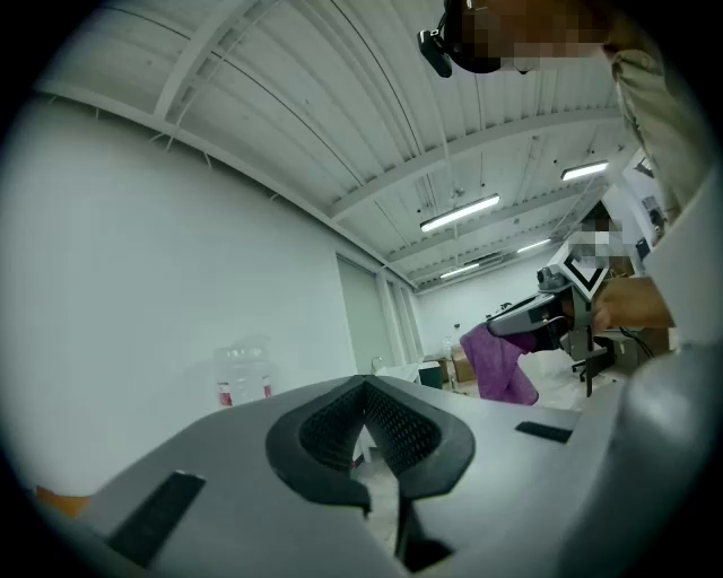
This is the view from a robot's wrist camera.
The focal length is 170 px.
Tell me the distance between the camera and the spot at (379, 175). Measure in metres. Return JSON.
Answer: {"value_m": 2.02}
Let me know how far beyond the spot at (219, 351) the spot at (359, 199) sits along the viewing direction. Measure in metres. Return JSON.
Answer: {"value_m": 1.49}
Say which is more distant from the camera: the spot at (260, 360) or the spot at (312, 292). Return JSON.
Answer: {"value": "spot at (312, 292)"}
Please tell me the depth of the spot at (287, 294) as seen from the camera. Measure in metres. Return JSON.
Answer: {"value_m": 1.38}
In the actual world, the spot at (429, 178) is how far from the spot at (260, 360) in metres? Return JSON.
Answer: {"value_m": 2.82}
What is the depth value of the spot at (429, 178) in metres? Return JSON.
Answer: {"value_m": 2.13}
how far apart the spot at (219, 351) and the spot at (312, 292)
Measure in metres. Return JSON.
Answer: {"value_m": 1.10}
